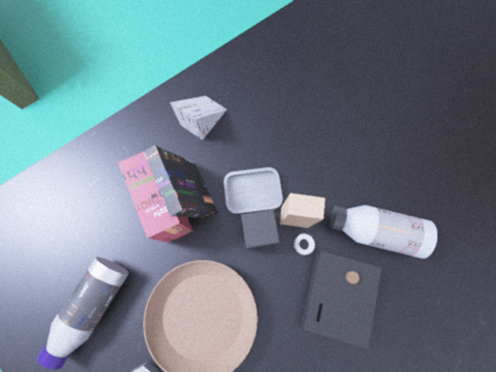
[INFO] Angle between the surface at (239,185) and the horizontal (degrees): 0
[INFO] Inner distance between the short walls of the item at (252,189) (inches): 2.7
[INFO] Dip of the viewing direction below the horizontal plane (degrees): 75
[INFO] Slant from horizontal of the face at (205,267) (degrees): 48
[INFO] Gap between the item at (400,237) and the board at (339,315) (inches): 0.9
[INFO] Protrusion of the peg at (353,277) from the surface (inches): 0.3
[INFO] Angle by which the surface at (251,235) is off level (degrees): 0
